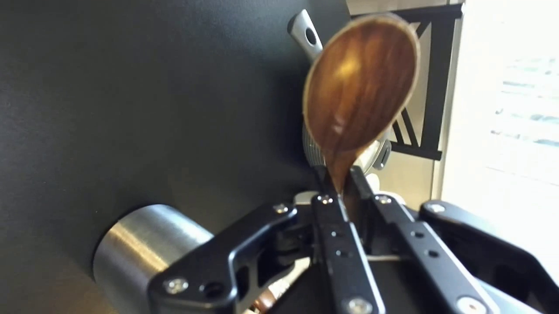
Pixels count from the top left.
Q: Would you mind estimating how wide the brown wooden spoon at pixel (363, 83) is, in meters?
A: 0.066 m.
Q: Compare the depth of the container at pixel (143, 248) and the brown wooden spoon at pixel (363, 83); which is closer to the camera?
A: The brown wooden spoon.
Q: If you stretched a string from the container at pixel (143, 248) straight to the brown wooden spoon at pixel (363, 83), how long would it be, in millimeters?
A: 305 mm.
